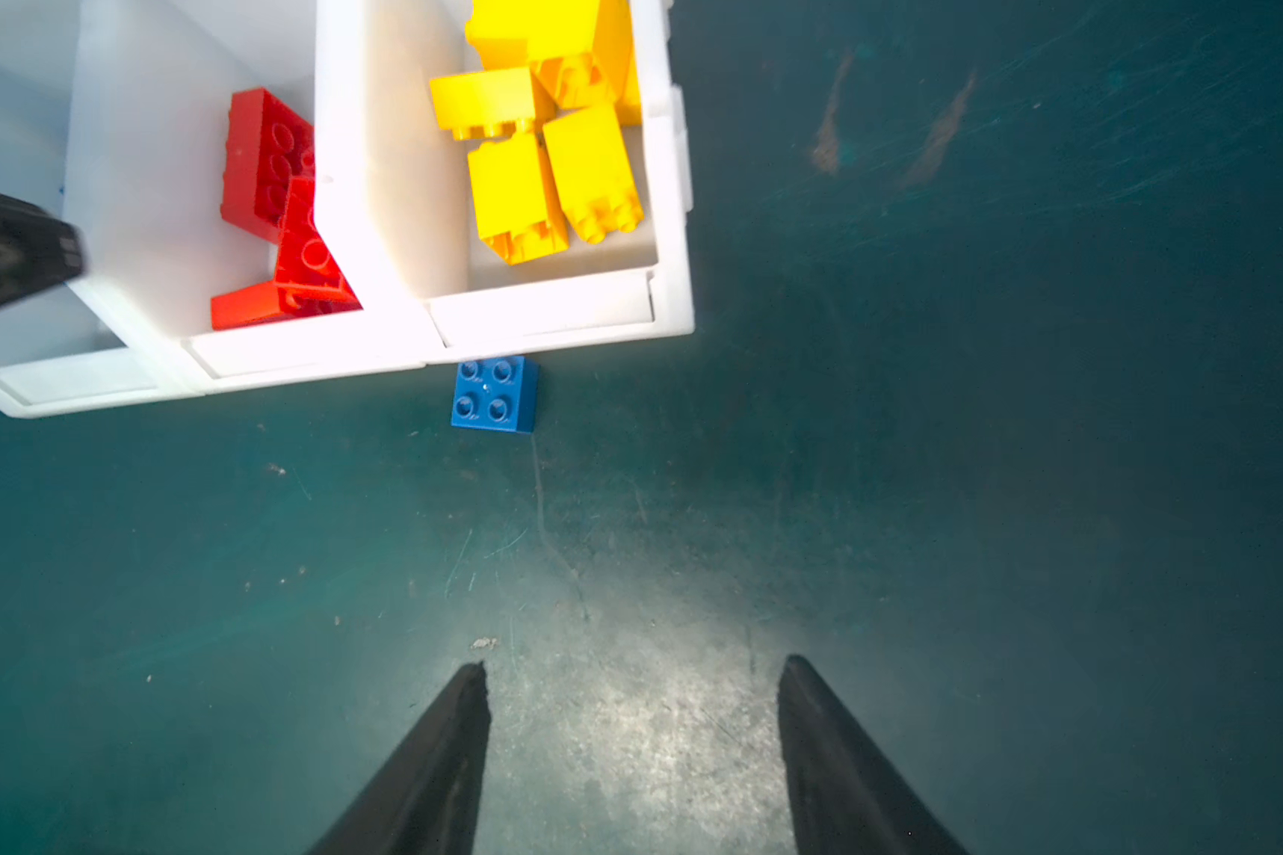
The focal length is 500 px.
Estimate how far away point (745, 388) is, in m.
0.223
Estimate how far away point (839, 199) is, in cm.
22.5
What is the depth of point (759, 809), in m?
0.202
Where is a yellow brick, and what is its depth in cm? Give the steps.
Location: (486, 105)
Edge pixels: (436, 111), (550, 97)
Apparent size = sqrt((550 - 436)**2 + (111 - 97)**2) = 115 px
Physical size ~ 5.2 cm
Distance from the camera = focal length * physical size / apparent size = 500 * 5.2 / 115 = 22.6 cm
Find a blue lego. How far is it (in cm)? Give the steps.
Location: (496, 385)
Edge pixels: (456, 389), (536, 396)
Apparent size = sqrt((536 - 456)**2 + (396 - 389)**2) = 80 px
Physical size ~ 3.6 cm
Distance from the camera = focal length * physical size / apparent size = 500 * 3.6 / 80 = 22.5 cm
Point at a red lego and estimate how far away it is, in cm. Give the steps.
Location: (272, 139)
Edge pixels: (262, 239), (275, 97)
Apparent size = sqrt((275 - 262)**2 + (239 - 97)**2) = 143 px
Physical size ~ 7.0 cm
Distance from the camera = focal length * physical size / apparent size = 500 * 7.0 / 143 = 24.5 cm
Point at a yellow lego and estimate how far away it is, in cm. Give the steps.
Location: (511, 176)
Edge pixels: (475, 209), (555, 188)
Apparent size = sqrt((555 - 475)**2 + (209 - 188)**2) = 83 px
Physical size ~ 3.6 cm
Distance from the camera = focal length * physical size / apparent size = 500 * 3.6 / 83 = 21.7 cm
